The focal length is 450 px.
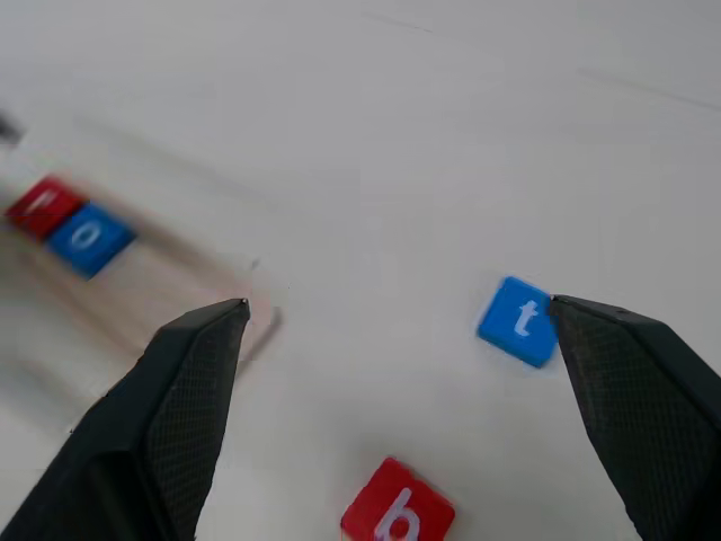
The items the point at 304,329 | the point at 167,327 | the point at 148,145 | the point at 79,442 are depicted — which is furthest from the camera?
the point at 148,145

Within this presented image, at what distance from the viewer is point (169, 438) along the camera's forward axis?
63 millimetres

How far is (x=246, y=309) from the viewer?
0.104 meters

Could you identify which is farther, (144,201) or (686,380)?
(144,201)

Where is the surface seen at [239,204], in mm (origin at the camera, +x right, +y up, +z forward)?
(-64, 37, 246)

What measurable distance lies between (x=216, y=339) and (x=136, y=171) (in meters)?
0.217

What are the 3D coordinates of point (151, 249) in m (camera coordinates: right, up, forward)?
(-0.105, 0.011, 0.227)

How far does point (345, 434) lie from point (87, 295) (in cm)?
14.3

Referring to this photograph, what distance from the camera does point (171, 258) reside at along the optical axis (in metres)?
0.225

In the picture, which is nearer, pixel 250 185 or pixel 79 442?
pixel 79 442

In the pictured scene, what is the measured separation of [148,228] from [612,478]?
22.9cm

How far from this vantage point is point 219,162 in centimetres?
26.2

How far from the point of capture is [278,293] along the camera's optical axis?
0.219m

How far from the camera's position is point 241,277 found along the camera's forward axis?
222 millimetres

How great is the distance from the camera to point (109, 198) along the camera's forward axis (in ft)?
0.813

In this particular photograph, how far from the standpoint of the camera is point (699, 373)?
66 mm

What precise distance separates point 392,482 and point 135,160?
229 millimetres

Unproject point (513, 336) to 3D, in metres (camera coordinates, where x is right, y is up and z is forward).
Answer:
(0.070, -0.029, 0.197)

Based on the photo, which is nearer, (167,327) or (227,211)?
(167,327)

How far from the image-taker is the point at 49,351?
206 millimetres

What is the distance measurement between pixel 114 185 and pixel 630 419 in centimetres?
26.9

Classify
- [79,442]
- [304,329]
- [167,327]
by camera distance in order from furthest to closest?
1. [304,329]
2. [167,327]
3. [79,442]
